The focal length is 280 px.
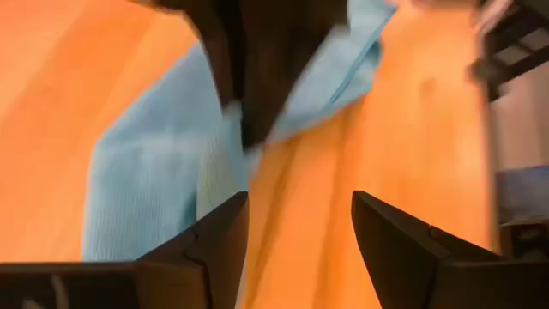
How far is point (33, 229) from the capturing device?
16.2cm

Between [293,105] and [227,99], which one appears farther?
[293,105]

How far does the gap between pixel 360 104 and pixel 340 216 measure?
0.118 m

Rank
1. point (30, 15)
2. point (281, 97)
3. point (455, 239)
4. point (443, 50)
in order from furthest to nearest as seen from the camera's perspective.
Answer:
point (443, 50), point (30, 15), point (281, 97), point (455, 239)

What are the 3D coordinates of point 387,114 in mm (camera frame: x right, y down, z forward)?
(114, -44, 285)

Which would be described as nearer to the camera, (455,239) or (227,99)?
(455,239)

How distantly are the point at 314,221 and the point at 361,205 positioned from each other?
0.130 meters

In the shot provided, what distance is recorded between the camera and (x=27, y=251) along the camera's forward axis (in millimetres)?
158

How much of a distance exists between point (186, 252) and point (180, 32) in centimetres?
22.9

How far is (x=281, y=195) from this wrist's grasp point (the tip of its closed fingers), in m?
0.110

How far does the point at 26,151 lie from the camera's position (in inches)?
6.85

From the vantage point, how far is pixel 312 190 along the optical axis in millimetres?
229

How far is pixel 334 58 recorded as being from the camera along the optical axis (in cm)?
26.7

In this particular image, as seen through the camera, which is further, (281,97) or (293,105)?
(293,105)

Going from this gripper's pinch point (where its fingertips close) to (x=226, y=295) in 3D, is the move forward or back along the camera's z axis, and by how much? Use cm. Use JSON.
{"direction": "back", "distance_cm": 3.6}

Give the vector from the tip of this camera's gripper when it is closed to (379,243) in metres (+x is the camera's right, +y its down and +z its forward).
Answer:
(0.021, 0.007, -0.026)

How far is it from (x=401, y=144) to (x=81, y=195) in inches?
10.70

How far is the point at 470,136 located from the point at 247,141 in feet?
0.984

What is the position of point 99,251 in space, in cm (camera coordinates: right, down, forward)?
(-10.6, 5.7, 16.4)

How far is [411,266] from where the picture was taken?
6.8cm

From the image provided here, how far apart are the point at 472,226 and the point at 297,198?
0.615 feet

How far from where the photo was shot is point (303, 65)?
12.5 centimetres

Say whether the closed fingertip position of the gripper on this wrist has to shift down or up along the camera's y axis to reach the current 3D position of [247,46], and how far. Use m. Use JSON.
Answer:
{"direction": "up", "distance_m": 0.067}

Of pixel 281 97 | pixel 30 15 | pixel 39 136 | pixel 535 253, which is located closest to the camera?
pixel 281 97

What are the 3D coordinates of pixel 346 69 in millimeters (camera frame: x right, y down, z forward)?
(68, -84, 267)

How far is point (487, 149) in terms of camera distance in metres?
0.319

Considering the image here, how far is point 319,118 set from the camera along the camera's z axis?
0.827 feet
